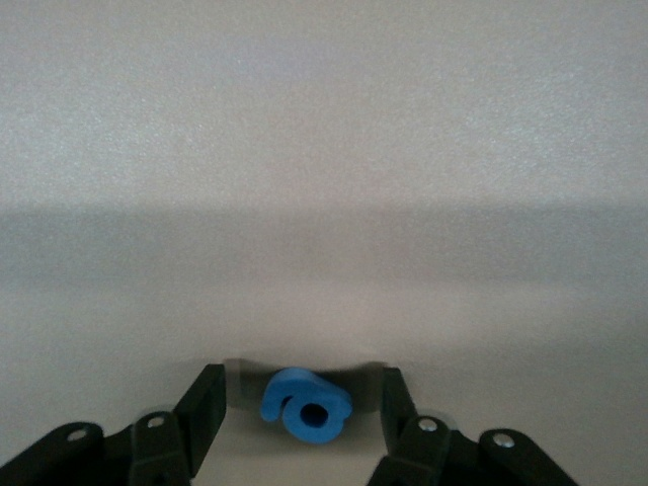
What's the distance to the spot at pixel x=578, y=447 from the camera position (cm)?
Approx. 16.1 cm

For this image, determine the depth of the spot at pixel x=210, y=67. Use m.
Approx. 0.142 m

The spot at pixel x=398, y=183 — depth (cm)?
Approx. 14.7 cm

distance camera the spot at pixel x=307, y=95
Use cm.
Approx. 14.2 cm

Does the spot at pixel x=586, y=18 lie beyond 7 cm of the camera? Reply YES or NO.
YES

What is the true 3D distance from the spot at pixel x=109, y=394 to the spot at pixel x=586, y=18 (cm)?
Approx. 23.1 cm

